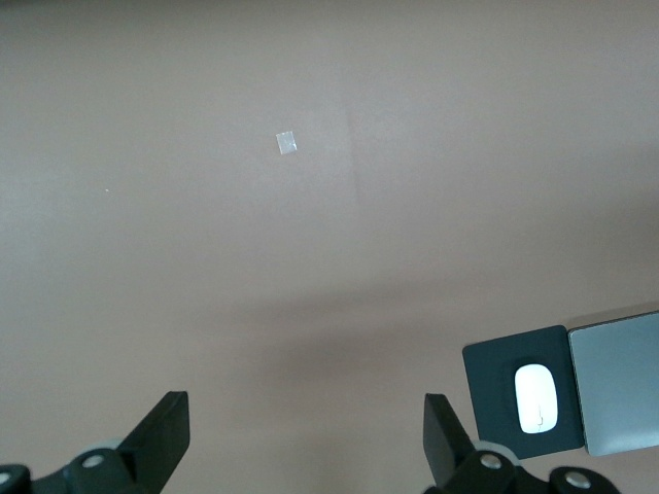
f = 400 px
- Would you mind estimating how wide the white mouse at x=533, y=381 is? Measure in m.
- About 0.059 m across.
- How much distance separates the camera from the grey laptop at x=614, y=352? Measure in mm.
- 603 mm, roughly.
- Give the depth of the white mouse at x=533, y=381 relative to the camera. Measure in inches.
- 23.9 in.
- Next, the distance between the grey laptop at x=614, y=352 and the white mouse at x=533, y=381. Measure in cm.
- Straight line: 12.9 cm.
